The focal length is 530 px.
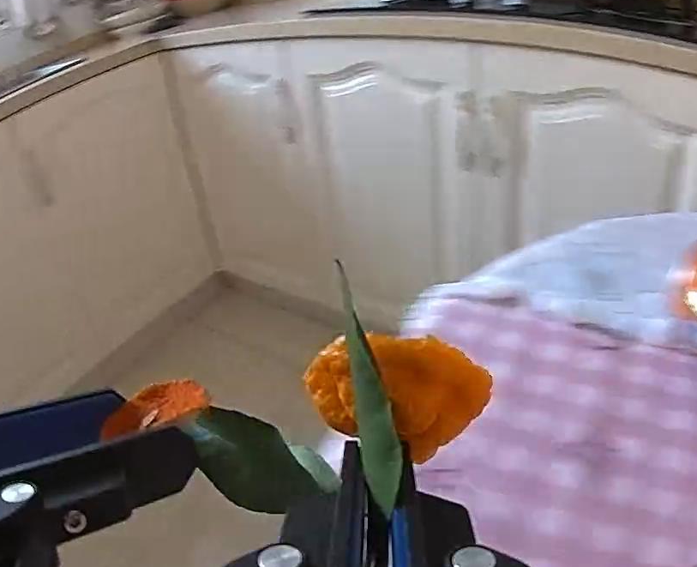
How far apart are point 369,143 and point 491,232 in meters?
0.286

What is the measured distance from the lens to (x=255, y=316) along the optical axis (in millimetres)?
1494

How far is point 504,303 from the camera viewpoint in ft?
0.977

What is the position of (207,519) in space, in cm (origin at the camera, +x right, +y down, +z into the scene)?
(-29.1, 46.9, 96.6)

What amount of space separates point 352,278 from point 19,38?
4.309ft

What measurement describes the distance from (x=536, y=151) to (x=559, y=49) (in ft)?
0.576

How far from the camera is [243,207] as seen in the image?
1.339 meters

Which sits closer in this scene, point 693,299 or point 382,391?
point 382,391

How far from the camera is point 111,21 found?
4.701ft

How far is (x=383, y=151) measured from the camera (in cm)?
98.1

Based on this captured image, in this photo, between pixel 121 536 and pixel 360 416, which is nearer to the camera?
pixel 360 416

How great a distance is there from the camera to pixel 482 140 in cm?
84.1

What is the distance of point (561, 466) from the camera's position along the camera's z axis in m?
0.204

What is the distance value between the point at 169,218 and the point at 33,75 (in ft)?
1.974

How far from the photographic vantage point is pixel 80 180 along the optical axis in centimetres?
110.6

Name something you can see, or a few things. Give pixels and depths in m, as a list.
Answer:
- tablecloth [631, 482]: 0.191 m

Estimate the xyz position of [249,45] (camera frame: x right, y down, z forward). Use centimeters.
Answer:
(-21.2, -50.3, 102.4)
